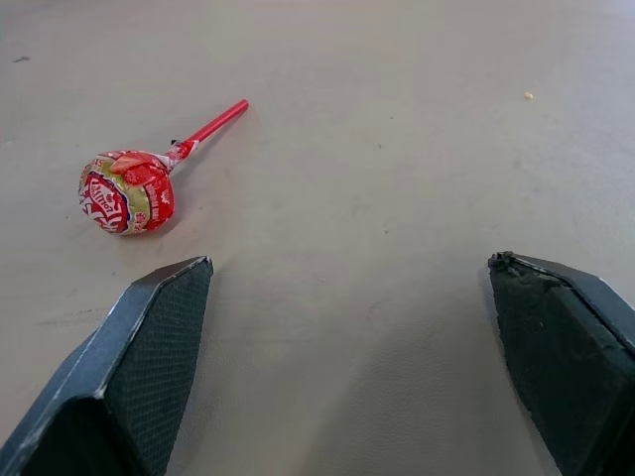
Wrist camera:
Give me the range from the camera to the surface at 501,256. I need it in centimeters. Roughly 9.4 cm.
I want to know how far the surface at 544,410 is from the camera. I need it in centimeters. Roughly 7.2 cm.
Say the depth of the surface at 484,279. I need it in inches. Roughly 4.2 in.
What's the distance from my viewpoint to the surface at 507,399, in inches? Roughly 3.4 in.
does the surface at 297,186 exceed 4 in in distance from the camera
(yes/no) Yes.
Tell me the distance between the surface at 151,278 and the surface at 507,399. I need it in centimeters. Roughly 8.2 cm.
